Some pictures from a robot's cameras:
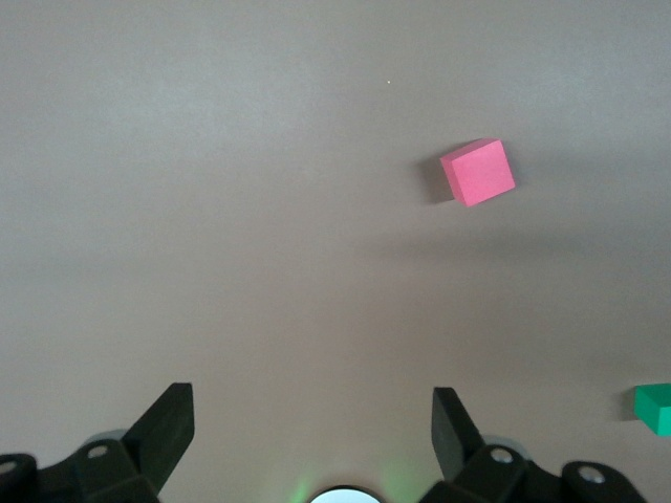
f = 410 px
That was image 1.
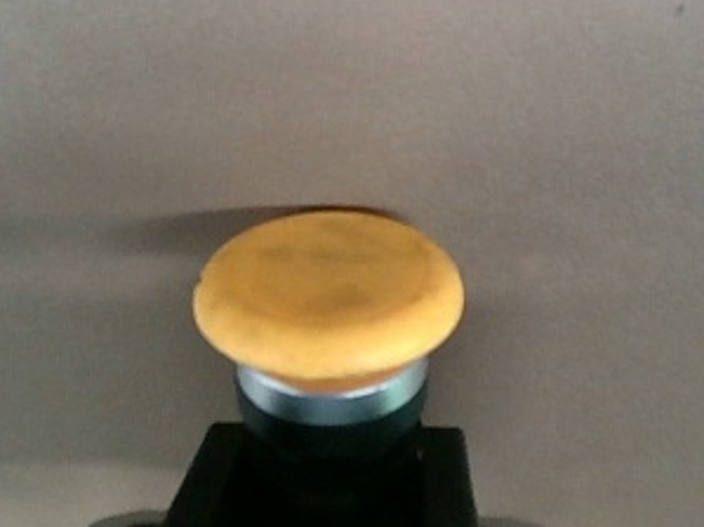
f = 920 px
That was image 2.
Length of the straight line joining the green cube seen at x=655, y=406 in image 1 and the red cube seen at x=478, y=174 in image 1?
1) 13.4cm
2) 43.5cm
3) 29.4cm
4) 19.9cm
2
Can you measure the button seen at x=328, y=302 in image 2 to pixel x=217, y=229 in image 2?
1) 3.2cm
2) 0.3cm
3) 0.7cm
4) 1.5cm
1
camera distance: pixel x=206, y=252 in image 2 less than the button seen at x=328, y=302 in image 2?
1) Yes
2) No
2
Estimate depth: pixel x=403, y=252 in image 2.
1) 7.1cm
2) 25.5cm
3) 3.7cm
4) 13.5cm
4
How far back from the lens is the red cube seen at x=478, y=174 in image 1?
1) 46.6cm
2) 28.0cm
1
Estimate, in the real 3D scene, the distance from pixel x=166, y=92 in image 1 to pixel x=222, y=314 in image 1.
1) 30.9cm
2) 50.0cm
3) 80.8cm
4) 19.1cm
1
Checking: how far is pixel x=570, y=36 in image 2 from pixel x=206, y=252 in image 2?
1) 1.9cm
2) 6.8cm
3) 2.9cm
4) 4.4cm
2
